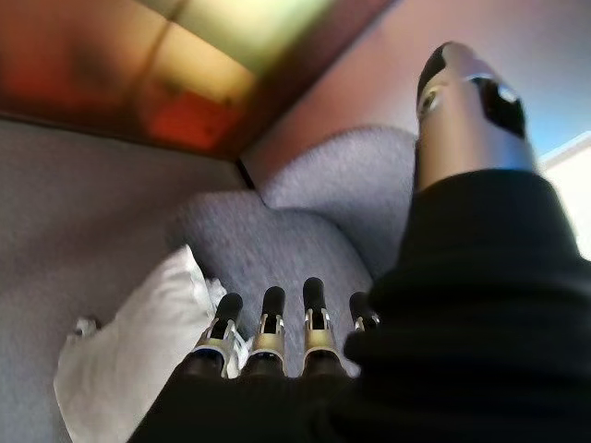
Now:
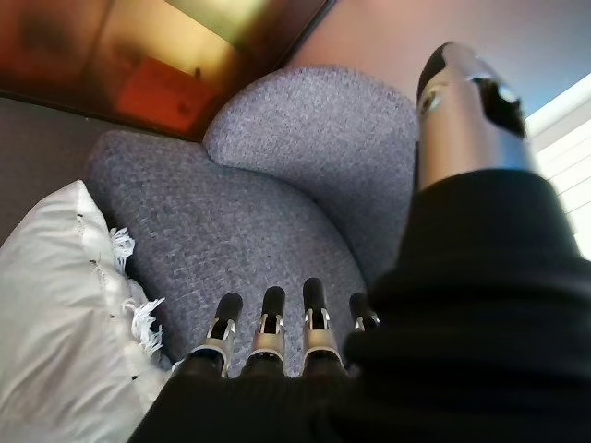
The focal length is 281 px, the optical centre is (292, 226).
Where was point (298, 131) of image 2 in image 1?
[337, 179]
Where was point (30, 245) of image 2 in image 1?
[163, 304]
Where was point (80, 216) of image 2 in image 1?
[190, 275]
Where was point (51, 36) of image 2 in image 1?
[103, 75]
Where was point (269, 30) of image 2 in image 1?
[295, 64]
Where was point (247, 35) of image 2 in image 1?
[275, 68]
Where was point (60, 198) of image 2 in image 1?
[175, 262]
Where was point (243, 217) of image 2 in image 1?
[296, 258]
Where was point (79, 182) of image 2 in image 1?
[187, 246]
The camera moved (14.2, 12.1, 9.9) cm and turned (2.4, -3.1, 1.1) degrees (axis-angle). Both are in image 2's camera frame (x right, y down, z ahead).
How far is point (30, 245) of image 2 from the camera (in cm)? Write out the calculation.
Same point in image 1: (163, 304)
Lens distortion: small
Corrected for the turn = (163, 304) rotated by (-2.4, 3.1, -1.1) degrees = (181, 317)
Parallax in x = 181 - 30 = 151 px
Pixels from centre = 181 - 292 = -111 px
Depth = (focal length · move right - pixels from centre · move ahead) / parallax = (281 · 14.2 - (-111) · 9.9) / 151 = (3990.2 - (-1098.9)) / 151 = 5089.1 / 151 = 33.7 cm
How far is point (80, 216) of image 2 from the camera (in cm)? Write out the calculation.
Same point in image 1: (190, 275)
Lens distortion: small
Corrected for the turn = (190, 275) rotated by (-2.4, 3.1, -1.1) degrees = (207, 288)
Parallax in x = 207 - 80 = 127 px
Pixels from centre = 207 - 292 = -85 px
Depth = (focal length · move right - pixels from centre · move ahead) / parallax = (281 · 14.2 - (-85) · 9.9) / 127 = (3990.2 - (-841.5)) / 127 = 4831.7 / 127 = 38.0 cm
